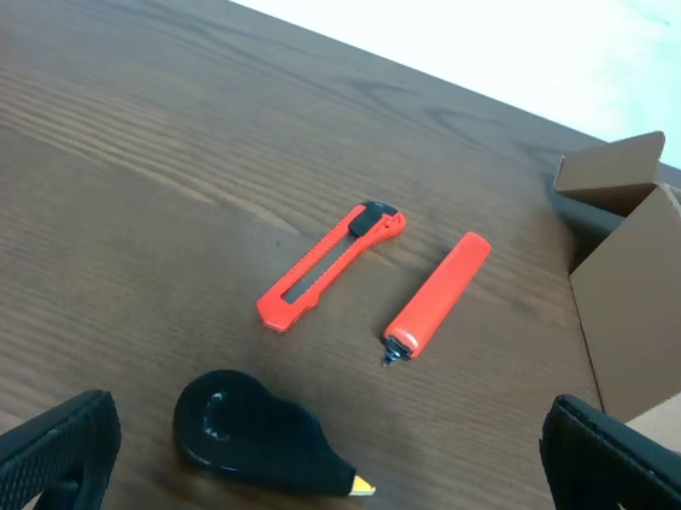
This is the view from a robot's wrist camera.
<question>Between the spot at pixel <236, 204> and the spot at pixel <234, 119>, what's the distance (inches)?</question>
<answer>4.2in</answer>
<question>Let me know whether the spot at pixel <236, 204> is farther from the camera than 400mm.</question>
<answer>no</answer>
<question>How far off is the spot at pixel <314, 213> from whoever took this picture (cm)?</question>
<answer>33.9cm</answer>
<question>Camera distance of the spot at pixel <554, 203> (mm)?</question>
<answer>450mm</answer>
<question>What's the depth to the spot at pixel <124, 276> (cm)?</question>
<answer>25.6cm</answer>
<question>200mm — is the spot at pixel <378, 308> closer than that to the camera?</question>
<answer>no</answer>
